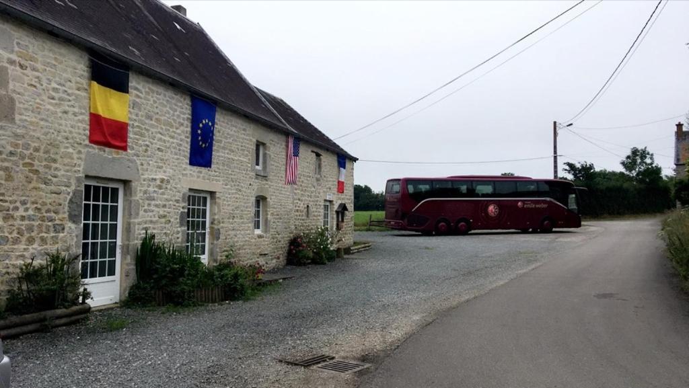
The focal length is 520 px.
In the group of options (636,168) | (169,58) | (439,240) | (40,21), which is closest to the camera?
(40,21)

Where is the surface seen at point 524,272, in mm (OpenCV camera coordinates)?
(4681, 2030, 13578)

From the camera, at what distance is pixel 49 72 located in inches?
305

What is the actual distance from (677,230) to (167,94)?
11981mm

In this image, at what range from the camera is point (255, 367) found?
561cm

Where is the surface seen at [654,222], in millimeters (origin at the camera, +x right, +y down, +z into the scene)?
(20307, 1896, 34219)

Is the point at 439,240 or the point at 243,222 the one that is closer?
the point at 243,222

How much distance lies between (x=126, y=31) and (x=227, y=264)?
515cm

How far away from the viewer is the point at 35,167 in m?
7.48

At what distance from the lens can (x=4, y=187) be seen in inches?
277

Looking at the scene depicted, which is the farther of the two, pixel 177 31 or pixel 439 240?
pixel 439 240

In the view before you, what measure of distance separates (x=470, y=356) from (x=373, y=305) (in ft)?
11.8

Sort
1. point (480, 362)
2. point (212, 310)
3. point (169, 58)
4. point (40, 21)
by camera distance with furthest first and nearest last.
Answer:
1. point (169, 58)
2. point (212, 310)
3. point (40, 21)
4. point (480, 362)

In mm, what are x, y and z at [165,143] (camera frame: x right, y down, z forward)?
(-3544, -997, 10320)

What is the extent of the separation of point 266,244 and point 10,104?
8.48 m

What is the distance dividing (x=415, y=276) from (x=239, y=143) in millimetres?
5599

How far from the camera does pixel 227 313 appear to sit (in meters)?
8.67

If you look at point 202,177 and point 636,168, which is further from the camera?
point 636,168

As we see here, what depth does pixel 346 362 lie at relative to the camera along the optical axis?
19.1 feet

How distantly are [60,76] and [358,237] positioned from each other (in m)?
22.5

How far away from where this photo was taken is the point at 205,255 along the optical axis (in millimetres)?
12023

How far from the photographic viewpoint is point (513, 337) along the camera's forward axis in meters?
6.80

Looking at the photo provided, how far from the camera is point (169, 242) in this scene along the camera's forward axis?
10.4m
